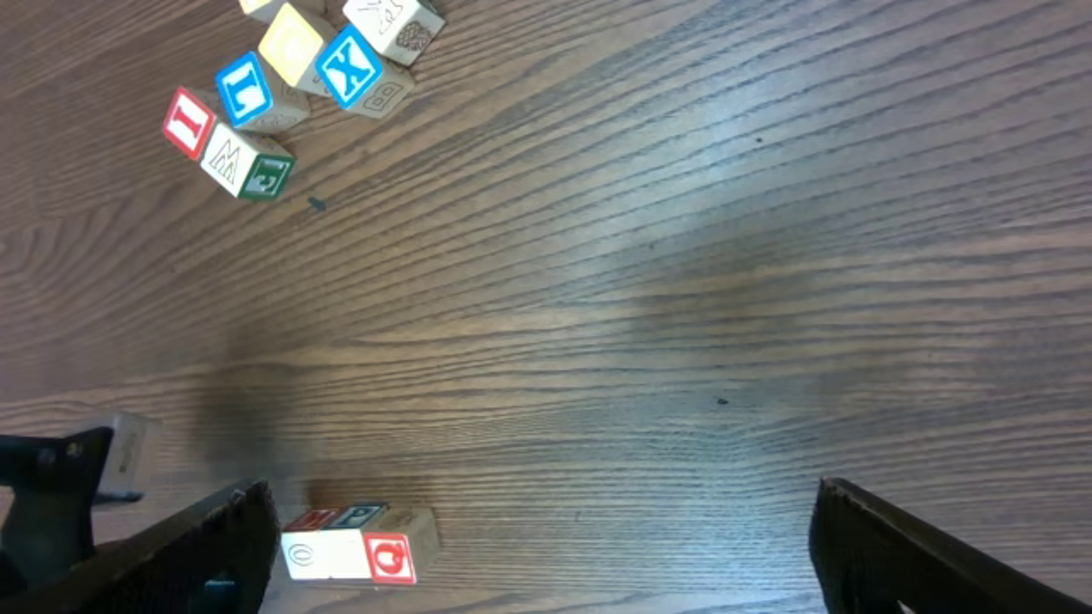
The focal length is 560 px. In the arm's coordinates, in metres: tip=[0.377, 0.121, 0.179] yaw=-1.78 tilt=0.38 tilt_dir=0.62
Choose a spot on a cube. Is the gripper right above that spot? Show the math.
Cube: at (248, 162)
Going straight down, the gripper lands at: (651, 314)
Error right in the image: about -0.212 m
Error up in the image: about 0.074 m
Image right, in the arm's axes = (cos(yaw), sin(yaw)) = (cos(-1.78), sin(-1.78)) = (-0.208, -0.978)
Image up, in the arm's axes = (-sin(yaw), cos(yaw)) = (0.978, -0.208)
Move = error right * image right + error up * image up = -0.212 * (-0.208, -0.978) + 0.074 * (0.978, -0.208) = (0.116, 0.192) m
Target = tip + move = (0.377, 0.121) + (0.116, 0.192) = (0.493, 0.313) m
Distance to move = sqrt(0.116^2 + 0.192^2) = 0.224 m
Lined up (within 0.02 m)? 0.224 >= 0.02, so no
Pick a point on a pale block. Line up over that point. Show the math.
Pale block: at (297, 36)
Going straight down, the gripper lands at: (651, 314)
Error right in the image: about -0.176 m
Error up in the image: about 0.133 m
Image right, in the arm's axes = (cos(yaw), sin(yaw)) = (cos(-1.78), sin(-1.78)) = (-0.208, -0.978)
Image up, in the arm's axes = (-sin(yaw), cos(yaw)) = (0.978, -0.208)
Move = error right * image right + error up * image up = -0.176 * (-0.208, -0.978) + 0.133 * (0.978, -0.208) = (0.167, 0.144) m
Target = tip + move = (0.377, 0.121) + (0.167, 0.144) = (0.544, 0.265) m
Distance to move = sqrt(0.167^2 + 0.144^2) = 0.221 m
Already lined up (within 0.02 m)? 0.221 >= 0.02, so no
